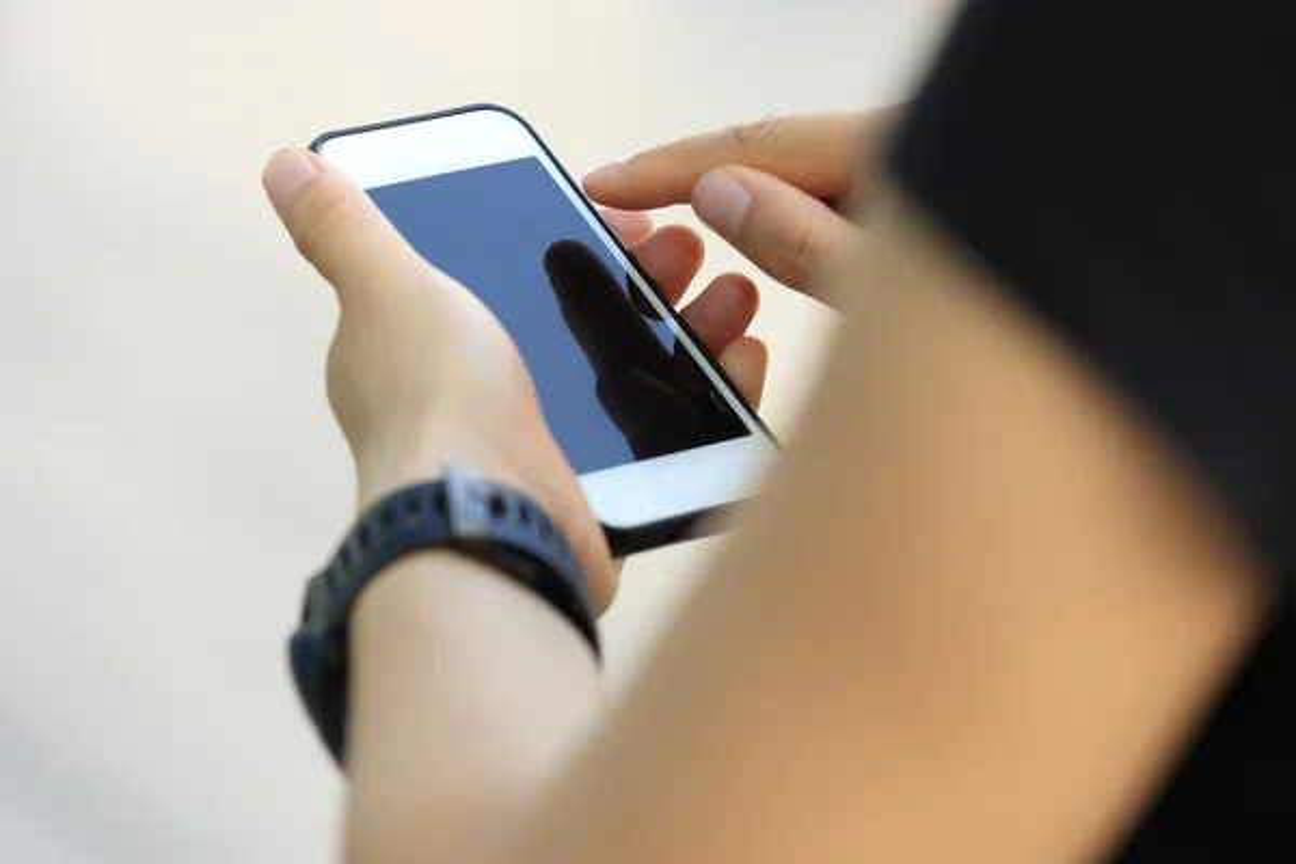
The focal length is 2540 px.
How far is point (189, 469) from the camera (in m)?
0.84
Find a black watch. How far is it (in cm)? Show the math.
Position in the image: (411, 532)
Opposite edges: (290, 649), (543, 510)
Size in the image = √((543 - 290)² + (649 - 510)²) = 289 px
Physical size ≈ 5.8 cm
Distance = focal length × physical size / size in the image = 2540 × 5.8 / 289 = 51.0 cm
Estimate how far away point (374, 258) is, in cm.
61.8
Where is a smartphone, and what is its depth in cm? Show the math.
Position in the image: (567, 318)
Opposite edges: (407, 119), (722, 504)
Size in the image = √((722 - 407)² + (504 - 119)²) = 497 px
Physical size ≈ 13.1 cm
Distance = focal length × physical size / size in the image = 2540 × 13.1 / 497 = 66.9 cm
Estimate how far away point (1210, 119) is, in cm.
36.1
